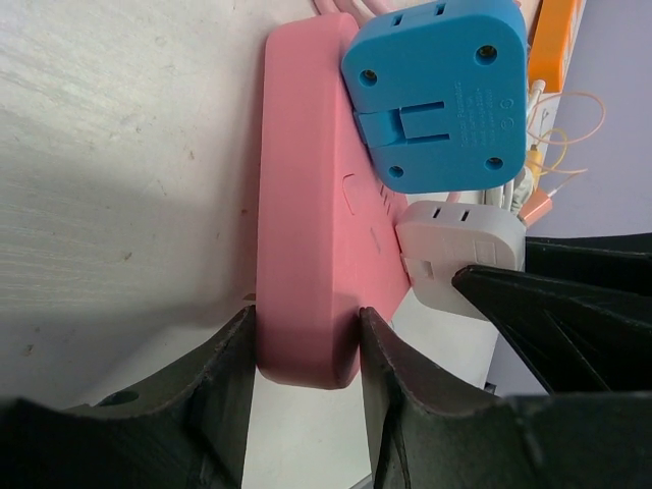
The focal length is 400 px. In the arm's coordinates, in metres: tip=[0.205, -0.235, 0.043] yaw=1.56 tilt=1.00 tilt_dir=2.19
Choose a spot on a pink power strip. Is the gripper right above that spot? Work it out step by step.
Pink power strip: at (329, 255)
Going straight down, the gripper lands at: (243, 287)
Error right in the picture ~ -0.004 m
Error up in the picture ~ 0.027 m
Picture right, in the arm's axes = (cos(yaw), sin(yaw)) = (cos(1.56), sin(1.56)) = (0.011, 1.000)
Picture up, in the arm's axes = (-sin(yaw), cos(yaw)) = (-1.000, 0.011)
Move = error right * picture right + error up * picture up = -0.004 * (0.011, 1.000) + 0.027 * (-1.000, 0.011) = (-0.027, -0.004) m
Goal = tip + move = (0.205, -0.235) + (-0.027, -0.004) = (0.178, -0.239) m
Length of the move = sqrt((-0.027)**2 + (-0.004)**2) = 0.027 m
Lined up (within 0.02 m)? 0.027 >= 0.02, so no
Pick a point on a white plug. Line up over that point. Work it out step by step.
White plug: at (444, 236)
Going straight down, the gripper lands at: (243, 287)
Error right in the picture ~ 0.068 m
Error up in the picture ~ 0.018 m
Picture right, in the arm's axes = (cos(yaw), sin(yaw)) = (cos(1.56), sin(1.56)) = (0.011, 1.000)
Picture up, in the arm's axes = (-sin(yaw), cos(yaw)) = (-1.000, 0.011)
Move = error right * picture right + error up * picture up = 0.068 * (0.011, 1.000) + 0.018 * (-1.000, 0.011) = (-0.017, 0.068) m
Goal = tip + move = (0.205, -0.235) + (-0.017, 0.068) = (0.188, -0.167) m
Length of the move = sqrt((-0.017)**2 + 0.068**2) = 0.070 m
Lined up before the move (within 0.02 m)? 0.070 >= 0.02, so no
